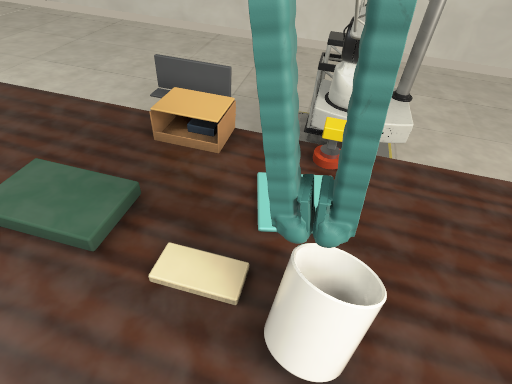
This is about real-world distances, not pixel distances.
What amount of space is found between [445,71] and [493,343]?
138.85 inches

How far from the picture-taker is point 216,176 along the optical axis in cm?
54.1

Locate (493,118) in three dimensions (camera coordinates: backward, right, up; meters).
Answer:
(-2.478, 1.829, 0.566)

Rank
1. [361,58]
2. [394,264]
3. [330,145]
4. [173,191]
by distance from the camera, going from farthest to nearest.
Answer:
[330,145] → [173,191] → [394,264] → [361,58]

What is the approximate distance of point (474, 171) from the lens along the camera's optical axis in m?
1.931

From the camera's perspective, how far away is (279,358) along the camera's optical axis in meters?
0.293

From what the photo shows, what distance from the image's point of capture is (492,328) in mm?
369

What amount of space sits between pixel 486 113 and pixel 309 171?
8.787ft

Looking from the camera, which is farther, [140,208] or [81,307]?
[140,208]

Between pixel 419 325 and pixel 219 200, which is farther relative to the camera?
pixel 219 200

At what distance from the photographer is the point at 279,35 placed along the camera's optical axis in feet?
0.580

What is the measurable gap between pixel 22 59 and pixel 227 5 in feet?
7.078

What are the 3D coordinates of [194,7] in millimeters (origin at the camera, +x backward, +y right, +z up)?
(-3783, -723, 2169)

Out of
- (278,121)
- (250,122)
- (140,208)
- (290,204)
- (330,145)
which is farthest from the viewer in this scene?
(250,122)

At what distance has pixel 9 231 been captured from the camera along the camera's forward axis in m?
0.427

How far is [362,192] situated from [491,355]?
279 millimetres

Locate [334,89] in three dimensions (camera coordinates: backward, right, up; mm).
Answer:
(-1203, 294, 383)

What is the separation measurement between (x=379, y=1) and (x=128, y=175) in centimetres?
46.4

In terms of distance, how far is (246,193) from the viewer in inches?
20.24

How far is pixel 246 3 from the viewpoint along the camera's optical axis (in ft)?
11.859

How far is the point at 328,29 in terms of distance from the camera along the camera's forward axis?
3.571 metres

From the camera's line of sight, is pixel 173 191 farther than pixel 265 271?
Yes

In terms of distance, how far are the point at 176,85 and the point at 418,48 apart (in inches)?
36.64
